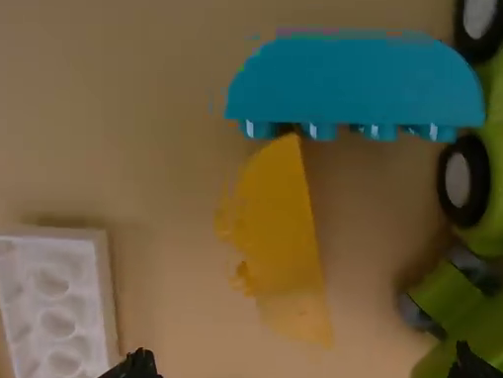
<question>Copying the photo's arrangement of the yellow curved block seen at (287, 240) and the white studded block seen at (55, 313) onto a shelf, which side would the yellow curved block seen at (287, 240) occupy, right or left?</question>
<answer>right</answer>
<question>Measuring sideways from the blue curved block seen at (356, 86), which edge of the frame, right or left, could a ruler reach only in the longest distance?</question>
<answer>left</answer>
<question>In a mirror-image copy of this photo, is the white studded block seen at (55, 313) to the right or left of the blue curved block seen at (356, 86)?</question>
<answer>right</answer>
